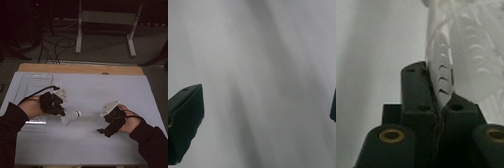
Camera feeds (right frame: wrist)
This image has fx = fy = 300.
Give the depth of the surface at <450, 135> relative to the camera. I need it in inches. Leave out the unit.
3.3
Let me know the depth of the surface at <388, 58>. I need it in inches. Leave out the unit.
9.4
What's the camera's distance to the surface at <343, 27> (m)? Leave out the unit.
0.238
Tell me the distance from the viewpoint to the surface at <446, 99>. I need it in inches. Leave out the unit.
3.6
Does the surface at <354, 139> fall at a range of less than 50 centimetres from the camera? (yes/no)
Yes
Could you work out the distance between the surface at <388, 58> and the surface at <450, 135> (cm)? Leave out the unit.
16.1
